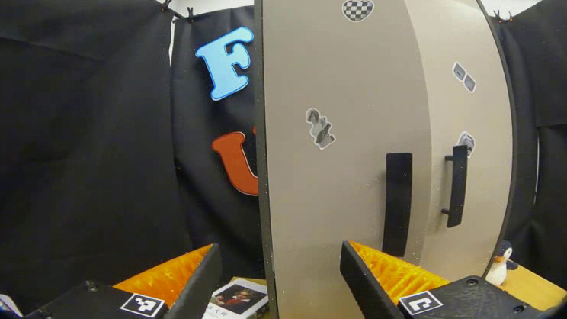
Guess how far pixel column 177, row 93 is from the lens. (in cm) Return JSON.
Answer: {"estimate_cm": 97.8}
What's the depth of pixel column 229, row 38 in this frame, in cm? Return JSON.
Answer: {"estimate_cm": 94.0}
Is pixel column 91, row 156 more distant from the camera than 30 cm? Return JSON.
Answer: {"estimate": true}
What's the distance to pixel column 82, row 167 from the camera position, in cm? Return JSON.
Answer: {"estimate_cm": 57.6}
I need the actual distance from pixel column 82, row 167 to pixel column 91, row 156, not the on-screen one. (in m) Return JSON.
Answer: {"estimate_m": 0.051}
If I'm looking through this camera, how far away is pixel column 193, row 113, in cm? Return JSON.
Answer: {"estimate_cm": 100.5}
